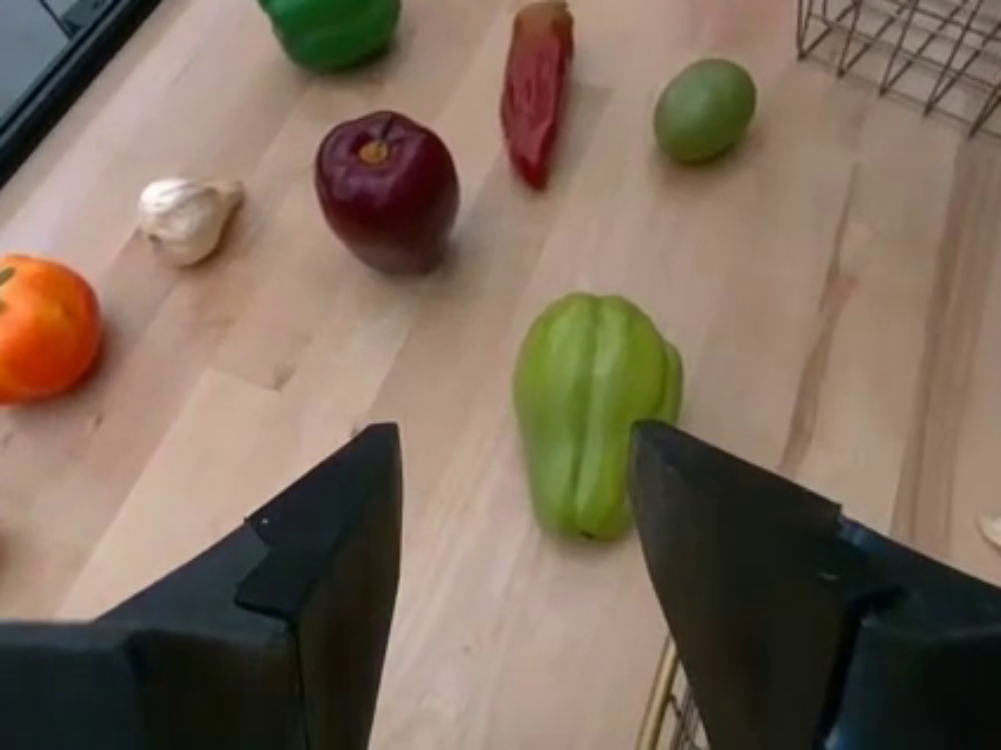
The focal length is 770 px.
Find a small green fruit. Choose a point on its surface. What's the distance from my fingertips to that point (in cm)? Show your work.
Where the fingertips would meet: at (510, 465), depth ~ 11.0 cm
Small green fruit: at (704, 110), depth ~ 40.1 cm
Forward = object depth - fingertip depth = 40.1 - 11.0 = 29.1 cm
Right of the fingertips ~ 12.9 cm
Down from the fingertips ~ -13.5 cm
Straight-line distance = sqrt(forward**2 + right**2 + down**2) = sqrt(29.1**2 + 12.9**2 + (-13.5)**2) = 34.6 cm
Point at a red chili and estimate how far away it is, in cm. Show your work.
Pixel: (540, 50)
Edges: (505, 88), (563, 97)
Apparent size = sqrt((563 - 505)**2 + (97 - 88)**2) = 59 px
Actual size ~ 3.4 cm
Distance = focal length * actual size / apparent size = 770 * 3.4 / 59 = 44.4 cm
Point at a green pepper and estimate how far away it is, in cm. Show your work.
Pixel: (599, 379)
Edges: (583, 535), (606, 297)
Apparent size = sqrt((606 - 583)**2 + (535 - 297)**2) = 239 px
Actual size ~ 10.2 cm
Distance = focal length * actual size / apparent size = 770 * 10.2 / 239 = 32.9 cm
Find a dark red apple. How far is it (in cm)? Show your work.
Pixel: (389, 180)
Edges: (386, 112), (386, 273)
Apparent size = 273 - 112 = 161 px
Actual size ~ 8.0 cm
Distance = focal length * actual size / apparent size = 770 * 8.0 / 161 = 38.3 cm
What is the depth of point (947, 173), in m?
0.403
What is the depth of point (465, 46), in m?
0.504
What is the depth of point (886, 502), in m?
0.328
